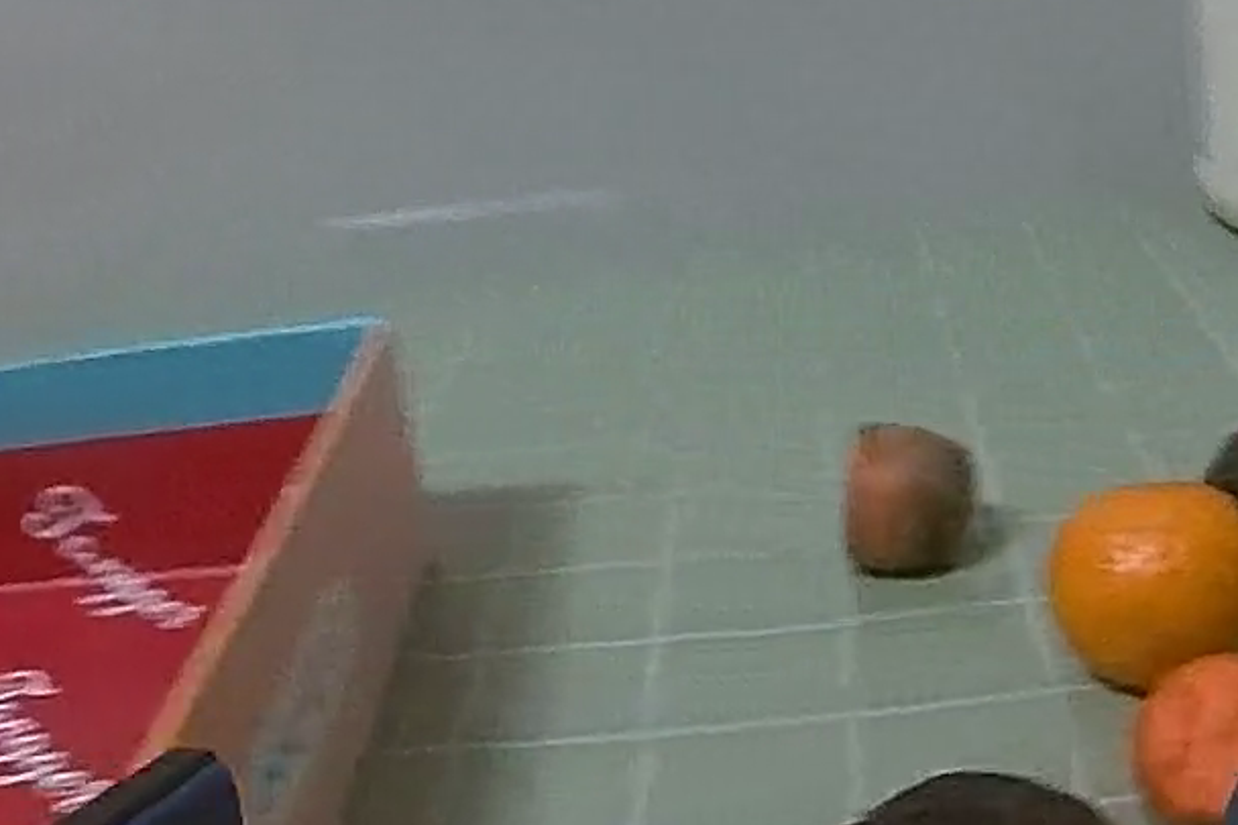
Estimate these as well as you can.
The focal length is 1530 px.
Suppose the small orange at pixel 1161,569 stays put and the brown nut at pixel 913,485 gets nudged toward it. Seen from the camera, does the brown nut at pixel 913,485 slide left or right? right
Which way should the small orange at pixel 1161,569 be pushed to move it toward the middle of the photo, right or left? left
